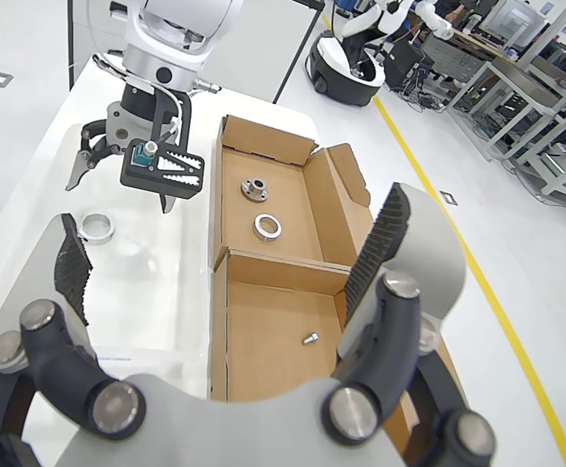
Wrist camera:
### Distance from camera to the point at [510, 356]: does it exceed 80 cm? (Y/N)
Y

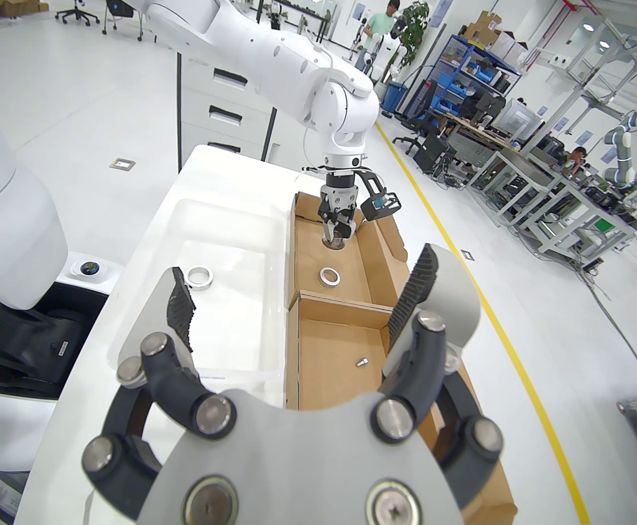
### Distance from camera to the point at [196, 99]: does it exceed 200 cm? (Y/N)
N

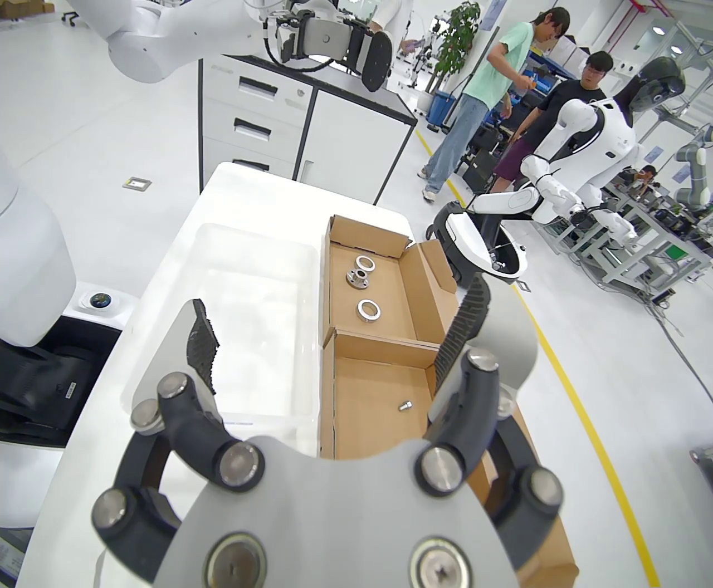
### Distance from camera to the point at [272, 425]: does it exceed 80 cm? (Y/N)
N

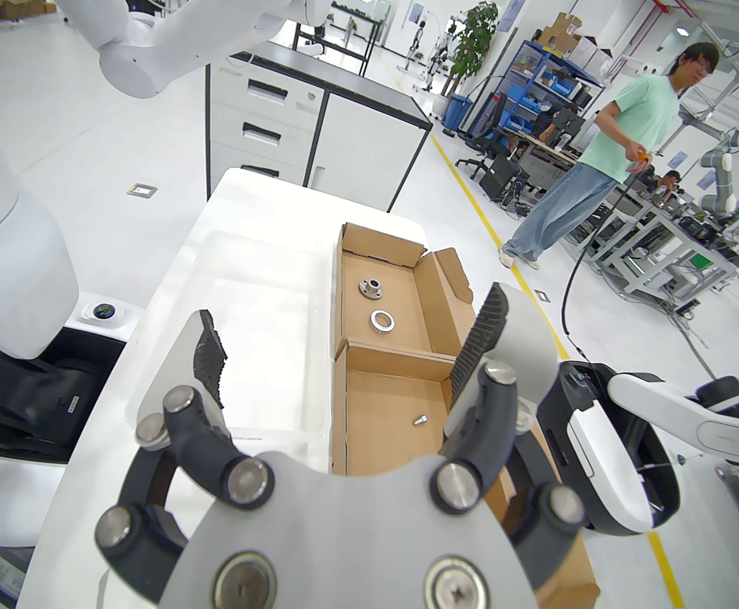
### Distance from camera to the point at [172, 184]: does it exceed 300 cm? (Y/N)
N

